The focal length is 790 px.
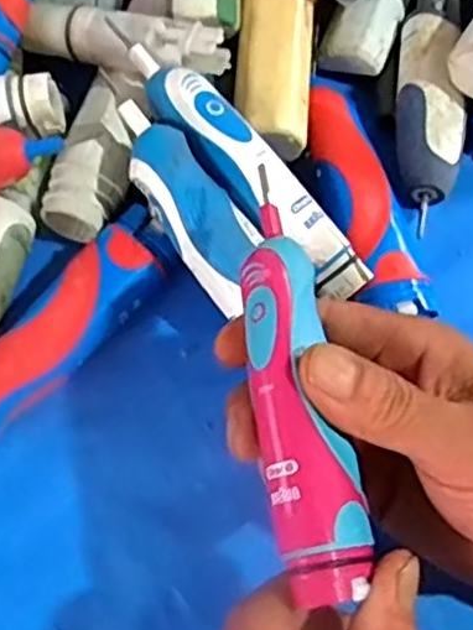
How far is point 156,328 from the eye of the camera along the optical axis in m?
0.36

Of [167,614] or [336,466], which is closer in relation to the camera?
[336,466]

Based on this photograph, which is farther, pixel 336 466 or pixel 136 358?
pixel 136 358

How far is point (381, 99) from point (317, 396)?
20.3cm

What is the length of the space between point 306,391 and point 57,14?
0.23 m

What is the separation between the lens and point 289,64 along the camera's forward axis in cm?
36.5

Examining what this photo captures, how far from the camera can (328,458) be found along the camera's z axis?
25.6 centimetres

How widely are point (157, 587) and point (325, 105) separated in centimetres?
23.3

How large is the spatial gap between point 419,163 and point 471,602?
0.20 meters

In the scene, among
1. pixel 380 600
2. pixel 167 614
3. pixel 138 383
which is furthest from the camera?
pixel 138 383

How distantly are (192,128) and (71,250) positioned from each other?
0.283ft

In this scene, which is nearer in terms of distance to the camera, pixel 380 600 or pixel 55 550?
pixel 380 600

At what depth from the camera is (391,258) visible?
350mm

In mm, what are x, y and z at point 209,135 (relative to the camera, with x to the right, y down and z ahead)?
(-11, -76, 339)

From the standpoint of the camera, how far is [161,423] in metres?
0.34

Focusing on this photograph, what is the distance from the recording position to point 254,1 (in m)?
0.37

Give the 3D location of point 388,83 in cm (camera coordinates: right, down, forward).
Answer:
(7.7, -11.7, 40.2)

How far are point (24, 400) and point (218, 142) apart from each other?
13.7 centimetres

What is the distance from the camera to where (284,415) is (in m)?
0.26

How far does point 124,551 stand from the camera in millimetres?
325

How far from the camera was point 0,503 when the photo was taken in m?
0.33

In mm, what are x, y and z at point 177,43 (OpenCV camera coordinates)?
(-26, -120, 353)

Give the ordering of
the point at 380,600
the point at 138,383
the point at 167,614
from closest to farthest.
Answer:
the point at 380,600, the point at 167,614, the point at 138,383
